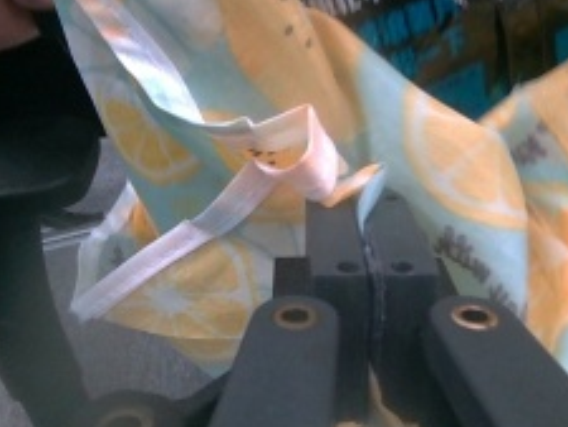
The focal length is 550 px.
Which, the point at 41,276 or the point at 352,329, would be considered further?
the point at 41,276

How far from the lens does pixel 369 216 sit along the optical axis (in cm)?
11.2

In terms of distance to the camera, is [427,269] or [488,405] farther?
[427,269]

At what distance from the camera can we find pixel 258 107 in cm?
15.1

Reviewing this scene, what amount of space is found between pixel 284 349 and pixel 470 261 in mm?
78

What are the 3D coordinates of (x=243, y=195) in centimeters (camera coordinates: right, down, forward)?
(-1.0, -0.4, 13.3)

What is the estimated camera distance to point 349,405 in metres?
0.087

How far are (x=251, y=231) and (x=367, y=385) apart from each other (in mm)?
62

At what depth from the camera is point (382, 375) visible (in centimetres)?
8.7

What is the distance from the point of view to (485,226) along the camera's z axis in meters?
0.129

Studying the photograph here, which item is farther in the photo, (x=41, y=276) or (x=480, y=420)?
(x=41, y=276)

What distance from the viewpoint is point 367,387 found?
8.8 centimetres

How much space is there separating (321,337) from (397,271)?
0.023 meters

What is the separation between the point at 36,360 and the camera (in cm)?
43.0

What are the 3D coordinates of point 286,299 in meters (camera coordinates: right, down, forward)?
(0.000, 0.012, 0.077)

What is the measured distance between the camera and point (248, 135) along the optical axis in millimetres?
126

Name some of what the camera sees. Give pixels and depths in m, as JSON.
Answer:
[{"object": "pale strap", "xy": [261, 188], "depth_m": 0.131}]

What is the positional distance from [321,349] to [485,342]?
2.1cm
